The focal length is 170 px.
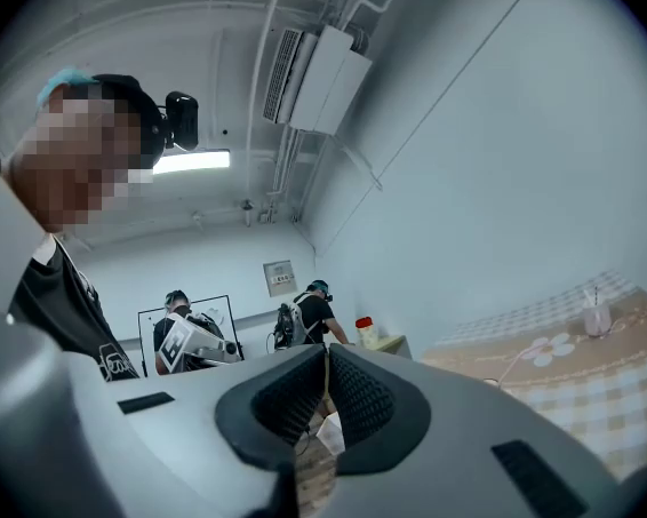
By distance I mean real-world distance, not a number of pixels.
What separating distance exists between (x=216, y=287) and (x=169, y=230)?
4.509 feet

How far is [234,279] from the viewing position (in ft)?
8.25

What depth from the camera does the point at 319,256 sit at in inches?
116.68

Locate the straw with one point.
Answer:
(516, 358)

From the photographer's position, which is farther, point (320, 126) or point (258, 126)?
point (258, 126)

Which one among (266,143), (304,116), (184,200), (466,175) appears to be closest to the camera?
(466,175)

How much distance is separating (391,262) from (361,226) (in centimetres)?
53.9

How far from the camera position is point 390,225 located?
149.5cm

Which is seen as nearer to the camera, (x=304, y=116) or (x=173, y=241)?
(x=304, y=116)

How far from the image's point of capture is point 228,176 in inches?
87.96

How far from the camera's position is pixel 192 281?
226.4 centimetres

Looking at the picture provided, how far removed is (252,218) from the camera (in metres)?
2.96

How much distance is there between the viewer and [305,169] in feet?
8.38

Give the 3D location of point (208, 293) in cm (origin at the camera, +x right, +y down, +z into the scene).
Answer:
(-171.9, 50.6, 229.2)

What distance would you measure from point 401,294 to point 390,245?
1.534ft

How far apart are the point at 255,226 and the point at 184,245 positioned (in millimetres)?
1252

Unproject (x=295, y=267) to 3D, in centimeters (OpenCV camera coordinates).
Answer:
(-48.5, 13.8, 295.6)

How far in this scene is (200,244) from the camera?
251.5cm
